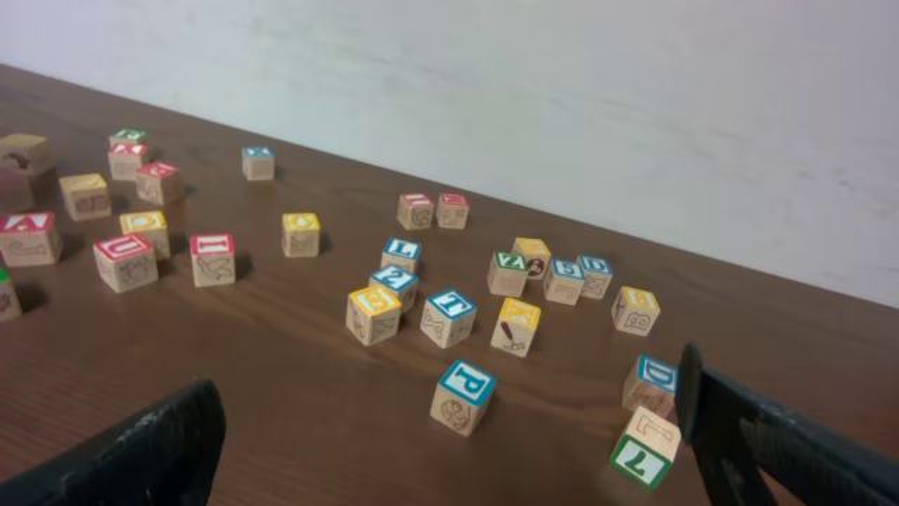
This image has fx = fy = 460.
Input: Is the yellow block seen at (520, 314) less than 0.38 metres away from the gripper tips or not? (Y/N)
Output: Y
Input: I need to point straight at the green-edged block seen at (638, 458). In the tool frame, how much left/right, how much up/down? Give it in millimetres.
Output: 120 millimetres to the right / 165 millimetres down
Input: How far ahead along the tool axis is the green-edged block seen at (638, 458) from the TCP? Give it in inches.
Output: 5.2 inches
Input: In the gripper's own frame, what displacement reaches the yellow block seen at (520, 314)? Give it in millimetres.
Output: 58 millimetres to the right / 124 millimetres down / 237 millimetres forward
